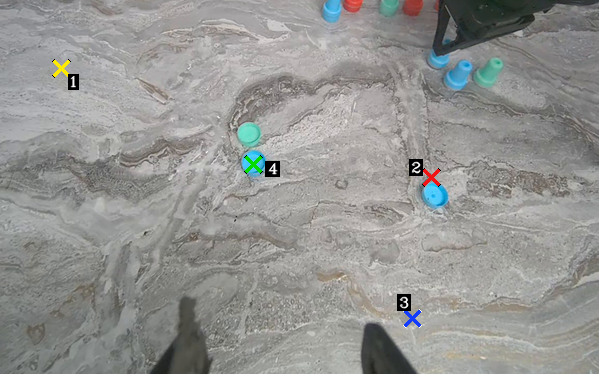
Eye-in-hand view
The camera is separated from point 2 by 39.7 cm.
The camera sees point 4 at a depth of 37.4 cm.
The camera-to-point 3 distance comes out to 33.7 cm.
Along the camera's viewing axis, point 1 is 40.0 cm out.
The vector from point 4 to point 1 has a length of 26.4 cm.
